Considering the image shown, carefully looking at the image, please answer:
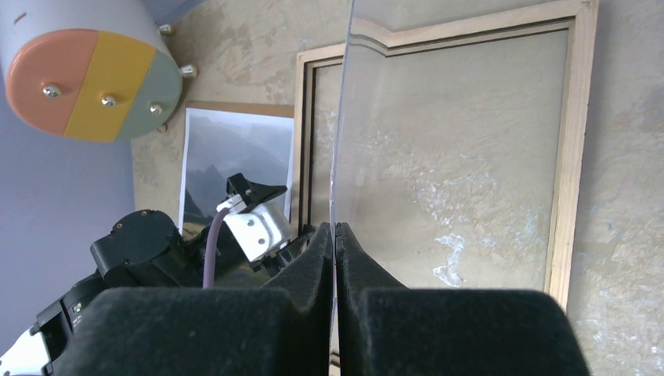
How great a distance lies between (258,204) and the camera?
324 millimetres

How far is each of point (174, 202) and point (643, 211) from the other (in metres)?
0.73

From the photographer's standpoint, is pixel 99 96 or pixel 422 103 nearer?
pixel 422 103

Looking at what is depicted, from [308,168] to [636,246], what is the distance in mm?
367

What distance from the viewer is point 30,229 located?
0.68 meters

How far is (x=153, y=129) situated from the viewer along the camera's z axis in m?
0.67

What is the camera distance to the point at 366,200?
0.44m

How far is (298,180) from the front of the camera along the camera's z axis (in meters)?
0.49

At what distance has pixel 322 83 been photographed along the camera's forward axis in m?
0.47

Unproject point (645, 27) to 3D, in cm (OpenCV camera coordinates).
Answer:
(25.0, -13.5, 27.4)

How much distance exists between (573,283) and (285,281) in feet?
1.09

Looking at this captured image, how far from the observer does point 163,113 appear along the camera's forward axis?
64.7 centimetres

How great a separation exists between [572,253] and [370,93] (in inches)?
10.85

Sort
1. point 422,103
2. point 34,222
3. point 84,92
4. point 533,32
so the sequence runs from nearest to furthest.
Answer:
point 533,32 < point 422,103 < point 84,92 < point 34,222

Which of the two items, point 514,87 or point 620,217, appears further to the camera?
point 514,87

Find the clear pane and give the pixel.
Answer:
(345, 117)

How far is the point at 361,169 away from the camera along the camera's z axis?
1.436 ft

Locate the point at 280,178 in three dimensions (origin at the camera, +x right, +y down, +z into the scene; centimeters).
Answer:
(-8.8, -2.3, 51.8)
